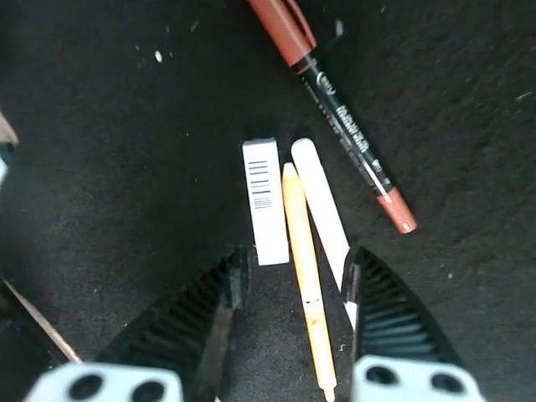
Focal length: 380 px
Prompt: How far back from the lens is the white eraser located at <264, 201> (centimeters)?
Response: 18.9 centimeters, roughly.

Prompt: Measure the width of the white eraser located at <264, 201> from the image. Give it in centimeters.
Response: I'd estimate 1.6 centimeters.

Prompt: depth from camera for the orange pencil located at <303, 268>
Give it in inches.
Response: Looks like 8.0 inches.

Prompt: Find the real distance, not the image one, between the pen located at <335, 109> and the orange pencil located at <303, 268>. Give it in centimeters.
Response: Straight line: 8.4 centimeters.

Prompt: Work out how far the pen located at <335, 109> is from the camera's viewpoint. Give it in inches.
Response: I'd estimate 7.0 inches.

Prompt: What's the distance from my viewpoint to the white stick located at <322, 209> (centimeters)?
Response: The depth is 19.4 centimeters.

